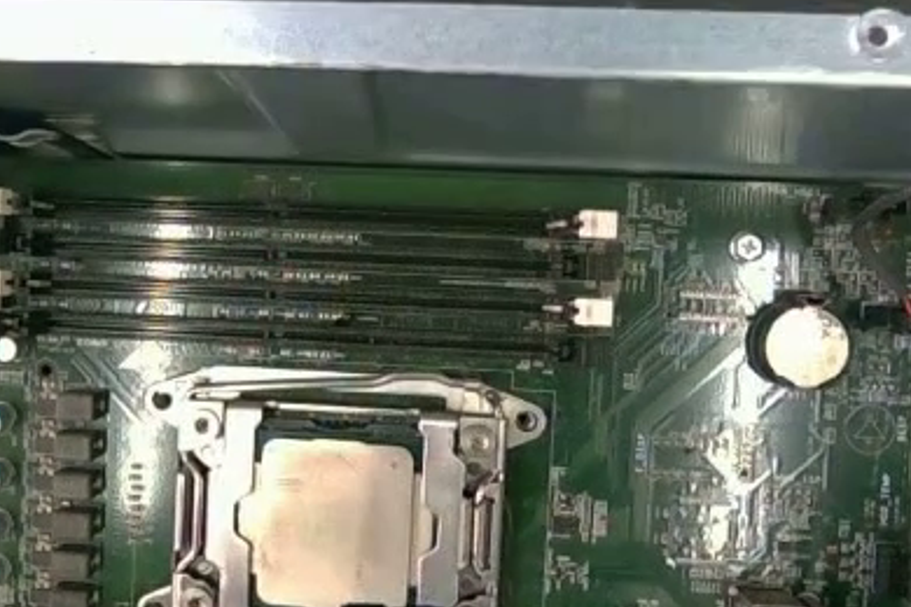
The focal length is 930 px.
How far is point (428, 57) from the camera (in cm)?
8.9
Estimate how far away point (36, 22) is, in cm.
9.1
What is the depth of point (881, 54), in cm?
8.5
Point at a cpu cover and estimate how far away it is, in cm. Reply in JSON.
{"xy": [206, 517], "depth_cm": 23.8}
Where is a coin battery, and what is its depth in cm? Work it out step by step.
Position in the image: (802, 346)
Edge pixels: (761, 308), (835, 382)
Size in the image = √((835 − 761)² + (382 − 308)²) = 105 px
Real size ≈ 2.5 cm
Distance = focal length × real size / size in the image = 930 × 2.5 / 105 = 22.1 cm
